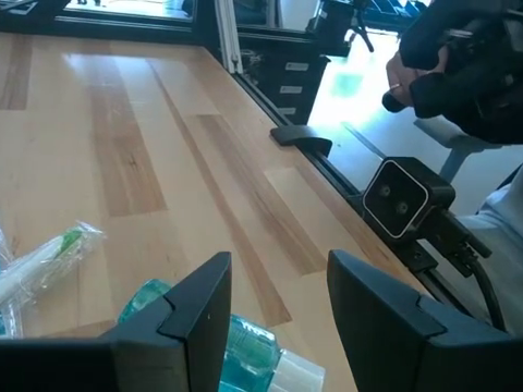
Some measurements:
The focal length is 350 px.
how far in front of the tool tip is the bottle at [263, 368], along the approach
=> 15 millimetres
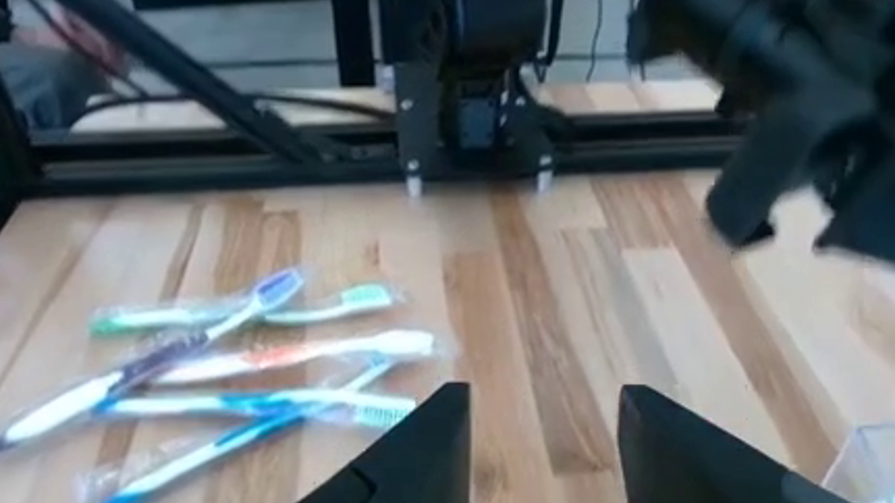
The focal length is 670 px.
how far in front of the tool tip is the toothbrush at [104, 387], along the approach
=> 228 millimetres
